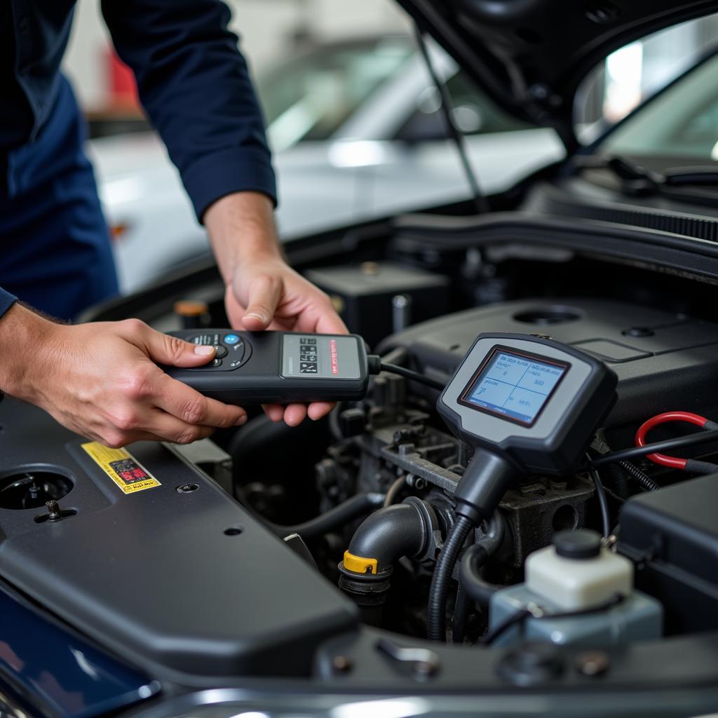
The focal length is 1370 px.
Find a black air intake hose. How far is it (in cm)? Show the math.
Pixel: (392, 536)
Endpoints: (343, 565), (432, 510)
Size in pixels = sqrt((432 - 343)**2 + (565 - 510)**2) = 105 px
True size ~ 12.4 cm
Depth = focal length * true size / size in pixels = 1370 * 12.4 / 105 = 161.8 cm
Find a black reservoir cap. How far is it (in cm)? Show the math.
Pixel: (578, 544)
Endpoints: (554, 543), (600, 544)
Size in pixels = sqrt((600 - 554)**2 + (544 - 543)**2) = 46 px
True size ~ 4.6 cm
Depth = focal length * true size / size in pixels = 1370 * 4.6 / 46 = 137.0 cm
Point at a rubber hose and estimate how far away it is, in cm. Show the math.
Pixel: (444, 578)
Endpoints: (429, 639), (459, 515)
Size in pixels = sqrt((459 - 429)**2 + (639 - 515)**2) = 128 px
True size ~ 13.7 cm
Depth = focal length * true size / size in pixels = 1370 * 13.7 / 128 = 146.6 cm
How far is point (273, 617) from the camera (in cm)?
132.4
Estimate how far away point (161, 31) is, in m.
2.257
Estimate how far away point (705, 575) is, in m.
1.353
